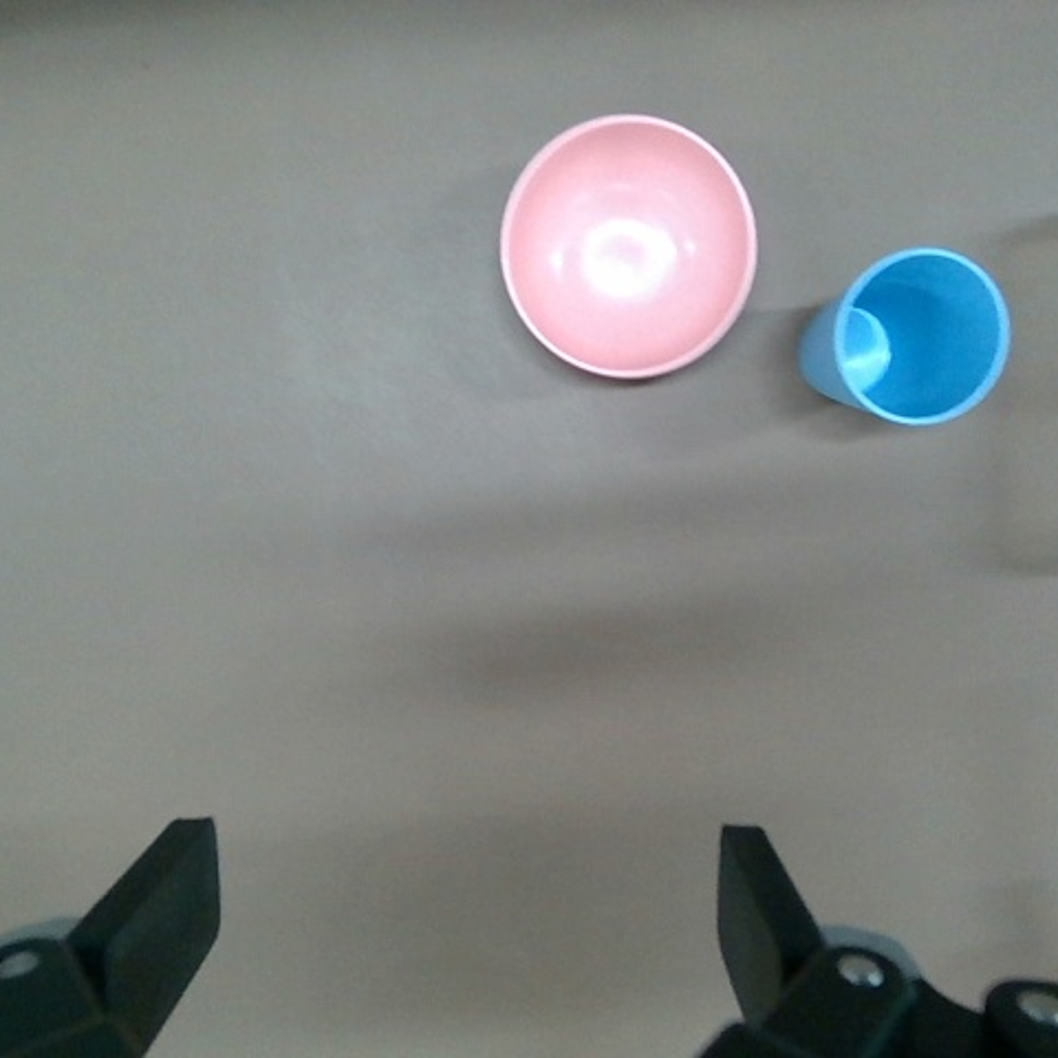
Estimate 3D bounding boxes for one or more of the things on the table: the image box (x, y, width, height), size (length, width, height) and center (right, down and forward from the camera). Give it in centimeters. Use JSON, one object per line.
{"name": "blue plastic cup", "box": [800, 247, 210, 178], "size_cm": [8.4, 8.3, 9.8], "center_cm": [19.2, -10.0, 46.3]}
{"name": "pink bowl", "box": [500, 115, 256, 264], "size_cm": [13.6, 13.2, 4.4], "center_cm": [5.4, -15.5, 48.3]}

